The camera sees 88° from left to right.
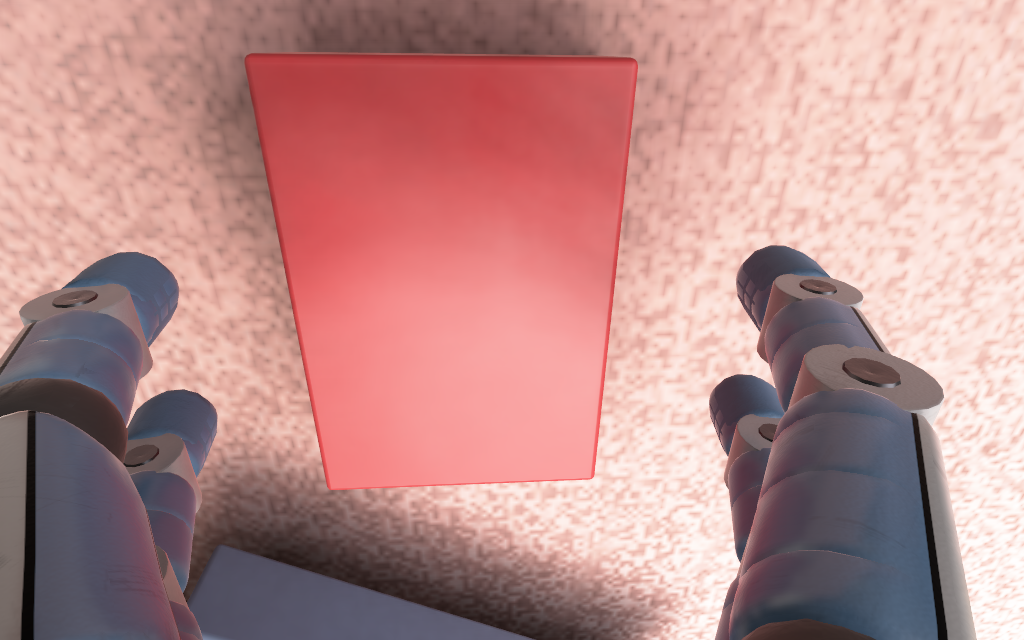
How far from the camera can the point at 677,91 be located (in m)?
0.169

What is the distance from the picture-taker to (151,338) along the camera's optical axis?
0.363ft

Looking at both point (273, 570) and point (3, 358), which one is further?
point (273, 570)

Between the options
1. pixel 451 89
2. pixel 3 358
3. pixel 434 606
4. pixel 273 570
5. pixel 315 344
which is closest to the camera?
pixel 3 358

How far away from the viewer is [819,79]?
0.170 m

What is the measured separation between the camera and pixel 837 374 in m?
0.077

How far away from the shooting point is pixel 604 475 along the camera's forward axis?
24.1cm

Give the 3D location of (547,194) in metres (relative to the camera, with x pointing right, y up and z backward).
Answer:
(0.009, 0.032, -0.136)

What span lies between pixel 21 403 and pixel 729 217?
19.1 centimetres

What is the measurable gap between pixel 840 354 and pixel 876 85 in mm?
139

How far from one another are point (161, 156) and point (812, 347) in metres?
0.187

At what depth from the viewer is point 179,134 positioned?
6.49 inches

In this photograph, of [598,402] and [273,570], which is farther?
[273,570]

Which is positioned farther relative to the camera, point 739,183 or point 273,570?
point 273,570

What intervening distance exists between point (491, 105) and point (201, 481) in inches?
7.96

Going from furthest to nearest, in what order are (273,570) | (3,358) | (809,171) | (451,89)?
1. (273,570)
2. (809,171)
3. (451,89)
4. (3,358)

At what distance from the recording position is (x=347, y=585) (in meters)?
0.215

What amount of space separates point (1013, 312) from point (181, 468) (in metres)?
0.295

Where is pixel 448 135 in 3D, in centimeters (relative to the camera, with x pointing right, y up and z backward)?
(-1.5, 4.4, -12.8)

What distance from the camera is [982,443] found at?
24.8cm

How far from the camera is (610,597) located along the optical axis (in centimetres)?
28.0

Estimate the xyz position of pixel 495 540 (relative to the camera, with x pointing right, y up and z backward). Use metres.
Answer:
(-0.008, -0.106, -0.255)

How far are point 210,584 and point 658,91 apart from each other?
0.744ft
